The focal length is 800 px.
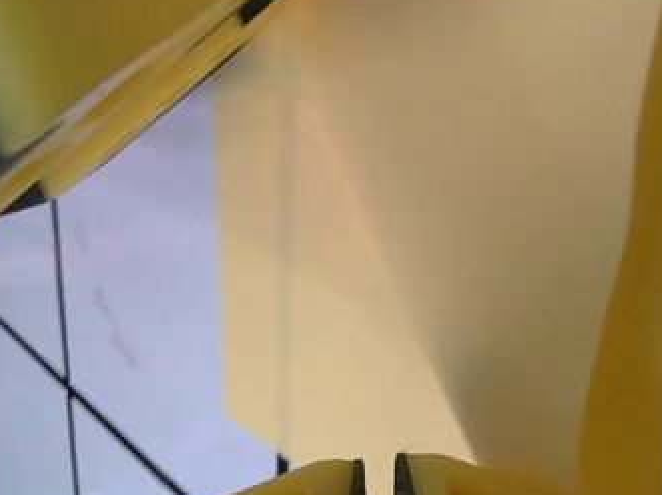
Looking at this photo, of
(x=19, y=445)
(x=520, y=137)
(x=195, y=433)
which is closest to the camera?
(x=520, y=137)

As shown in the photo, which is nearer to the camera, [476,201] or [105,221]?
[476,201]

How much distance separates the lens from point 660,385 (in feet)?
0.283

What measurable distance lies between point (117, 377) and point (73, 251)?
0.035 m

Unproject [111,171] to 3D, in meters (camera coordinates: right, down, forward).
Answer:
(-0.050, -0.017, 0.181)

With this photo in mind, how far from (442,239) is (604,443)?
0.033m

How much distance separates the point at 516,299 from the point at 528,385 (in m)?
0.011

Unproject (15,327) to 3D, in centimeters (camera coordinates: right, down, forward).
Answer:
(-10.0, 2.5, 25.7)

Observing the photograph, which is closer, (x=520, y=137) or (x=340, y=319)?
(x=520, y=137)

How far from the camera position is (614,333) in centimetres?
8.9

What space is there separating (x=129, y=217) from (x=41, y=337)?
81 millimetres

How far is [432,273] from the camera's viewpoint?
110 mm

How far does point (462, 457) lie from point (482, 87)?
0.172 ft

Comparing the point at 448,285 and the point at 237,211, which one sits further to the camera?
the point at 237,211

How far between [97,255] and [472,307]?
0.119m

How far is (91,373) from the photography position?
0.706ft

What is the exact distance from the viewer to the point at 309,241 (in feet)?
0.425

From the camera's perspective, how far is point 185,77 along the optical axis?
0.356ft

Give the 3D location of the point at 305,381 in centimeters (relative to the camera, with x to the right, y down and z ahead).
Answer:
(-0.4, 2.3, 13.9)

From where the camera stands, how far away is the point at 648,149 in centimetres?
8.1

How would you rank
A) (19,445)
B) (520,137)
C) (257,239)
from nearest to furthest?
(520,137), (257,239), (19,445)

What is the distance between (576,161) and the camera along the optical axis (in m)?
0.089

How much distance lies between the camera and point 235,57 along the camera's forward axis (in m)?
0.134
